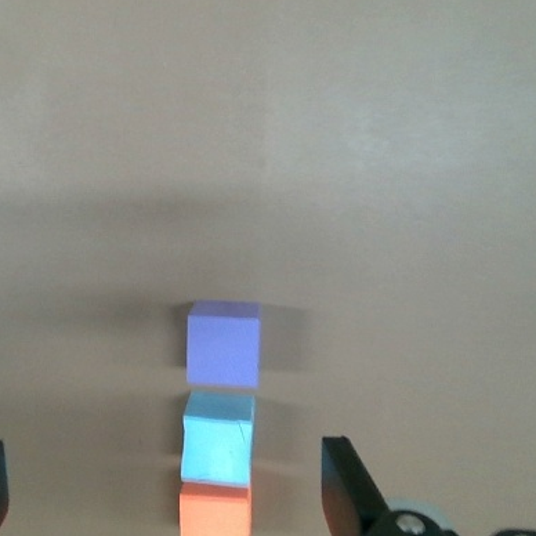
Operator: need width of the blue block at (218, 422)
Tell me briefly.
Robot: For the blue block at (218, 422), the width is 2.3 inches.
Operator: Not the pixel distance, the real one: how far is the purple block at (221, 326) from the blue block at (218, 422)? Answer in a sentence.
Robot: The purple block at (221, 326) and the blue block at (218, 422) sit about 3.4 inches from each other.
